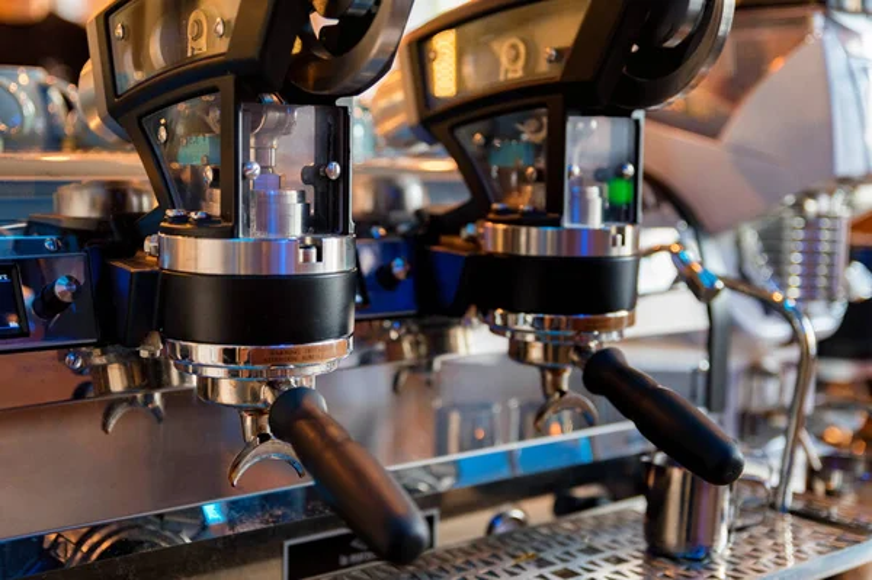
Query: Could you tell me the width of the black portafilter handle at pixel 350,477?
Result: about 29 millimeters
Query: Give me the direct distance from the black portafilter handle at pixel 350,477 to the chrome trim ring at pixel 257,255.
Result: about 130 millimeters
Query: What is the real-world size of the chrome trim ring at pixel 257,255 at its longest?
Result: about 98 millimeters
Query: Work out how far the transparent plastic cover at pixel 602,170 is from the camera's viewpoint.
Result: about 948 millimeters
Query: The transparent plastic cover at pixel 602,170: how long?
Result: about 66 millimeters
Query: I'd like the distance from the camera to the chrome trim ring at pixel 257,255.
Result: about 789 millimeters
